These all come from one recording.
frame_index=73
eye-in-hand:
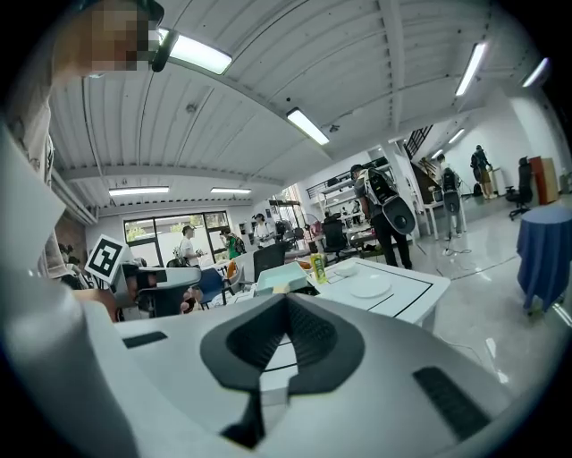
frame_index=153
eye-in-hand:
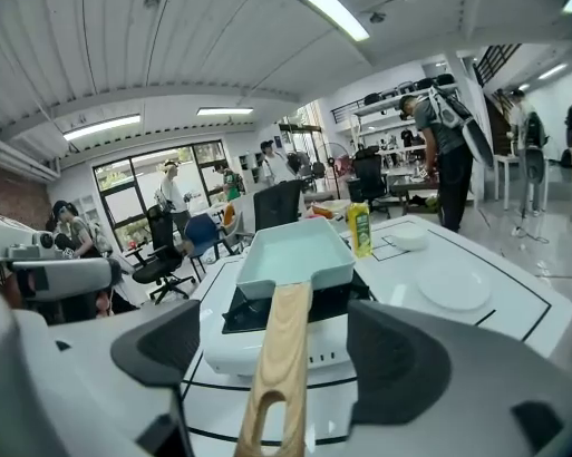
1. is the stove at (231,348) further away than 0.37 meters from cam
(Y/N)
N.
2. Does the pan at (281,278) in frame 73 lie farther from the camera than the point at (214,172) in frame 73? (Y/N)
N.
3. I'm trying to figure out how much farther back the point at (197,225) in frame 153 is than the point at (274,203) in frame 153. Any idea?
Approx. 0.86 meters.
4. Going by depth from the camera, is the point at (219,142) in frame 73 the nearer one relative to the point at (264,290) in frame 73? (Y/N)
N.
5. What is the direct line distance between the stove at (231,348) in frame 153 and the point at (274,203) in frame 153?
Approx. 1.09 meters.
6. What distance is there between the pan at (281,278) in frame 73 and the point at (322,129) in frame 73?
Approx. 3.00 meters.
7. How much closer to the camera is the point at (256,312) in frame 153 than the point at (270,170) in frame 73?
3.38 meters.
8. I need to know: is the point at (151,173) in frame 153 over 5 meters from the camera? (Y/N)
N.
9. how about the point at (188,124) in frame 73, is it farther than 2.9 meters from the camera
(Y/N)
N.
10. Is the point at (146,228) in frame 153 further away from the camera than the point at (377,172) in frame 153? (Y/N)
Y.
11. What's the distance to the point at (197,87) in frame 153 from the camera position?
Approx. 1.94 meters.
